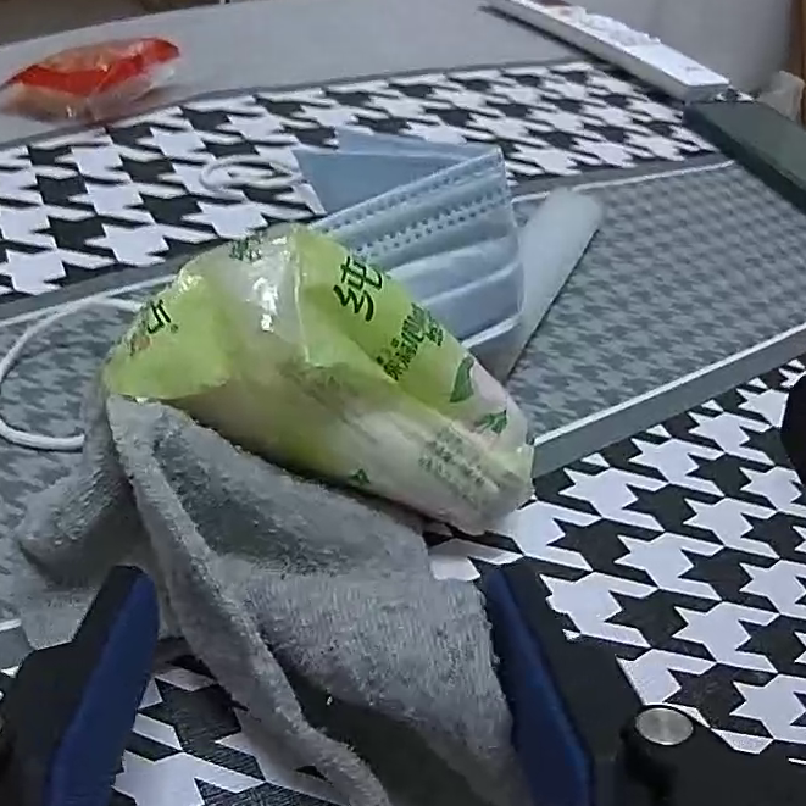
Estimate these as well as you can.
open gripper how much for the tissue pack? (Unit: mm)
43 millimetres
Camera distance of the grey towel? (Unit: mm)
117 millimetres
